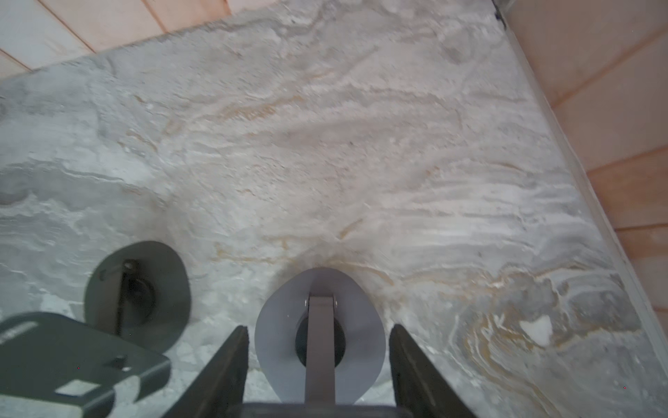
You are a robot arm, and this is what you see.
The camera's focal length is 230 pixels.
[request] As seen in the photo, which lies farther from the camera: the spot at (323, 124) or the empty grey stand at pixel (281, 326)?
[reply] spot at (323, 124)
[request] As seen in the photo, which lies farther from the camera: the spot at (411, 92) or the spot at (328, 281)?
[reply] spot at (411, 92)
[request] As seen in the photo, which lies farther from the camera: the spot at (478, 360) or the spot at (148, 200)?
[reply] spot at (148, 200)
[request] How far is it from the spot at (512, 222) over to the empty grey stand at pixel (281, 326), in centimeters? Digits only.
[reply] 18.6
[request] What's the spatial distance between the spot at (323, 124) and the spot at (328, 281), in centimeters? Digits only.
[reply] 12.1
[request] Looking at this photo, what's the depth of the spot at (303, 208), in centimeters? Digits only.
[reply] 18.8
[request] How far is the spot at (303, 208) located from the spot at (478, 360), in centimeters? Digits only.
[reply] 16.0
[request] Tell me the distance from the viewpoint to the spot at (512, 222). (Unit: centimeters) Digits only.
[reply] 17.8
